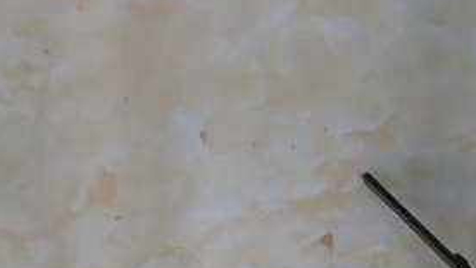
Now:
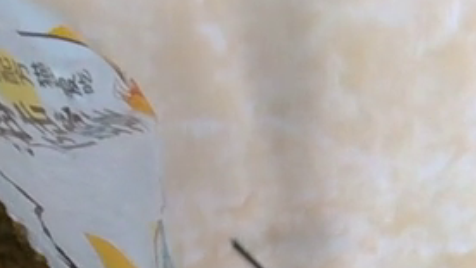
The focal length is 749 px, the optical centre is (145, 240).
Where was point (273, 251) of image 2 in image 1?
[414, 190]
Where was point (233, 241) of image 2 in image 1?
[365, 172]
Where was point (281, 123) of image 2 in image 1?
[439, 32]
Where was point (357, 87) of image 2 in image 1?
out of view
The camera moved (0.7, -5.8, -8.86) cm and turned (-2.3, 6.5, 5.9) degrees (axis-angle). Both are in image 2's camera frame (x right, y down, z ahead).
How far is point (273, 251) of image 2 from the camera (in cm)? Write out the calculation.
Match in image 1: (414, 190)
Lens distortion: small
With the camera's turn undone = (414, 190) rotated by (2.3, -6.5, -5.9) degrees = (315, 140)
Disparity in y = 140 − 251 = -111 px
Pixels from centre = 140 − 240 = -100 px
Depth = (focal length × move down − pixels from centre × move ahead) / disparity = (749 × (-5.8) − (-100) × (-8.86)) / (-111) = (-4344.2 − 886) / (-111) = -5230.2 / (-111) = 47.1 cm
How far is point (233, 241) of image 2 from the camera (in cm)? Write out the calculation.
Match in image 1: (365, 172)
Lens distortion: small
With the camera's turn undone = (365, 172) rotated by (2.3, -6.5, -5.9) degrees = (267, 126)
Disparity in y = 126 − 241 = -115 px
Pixels from centre = 126 − 240 = -114 px
Depth = (focal length × move down − pixels from centre × move ahead) / disparity = (749 × (-5.8) − (-114) × (-8.86)) / (-115) = (-4344.2 − 1010.04) / (-115) = -5354.24 / (-115) = 46.6 cm
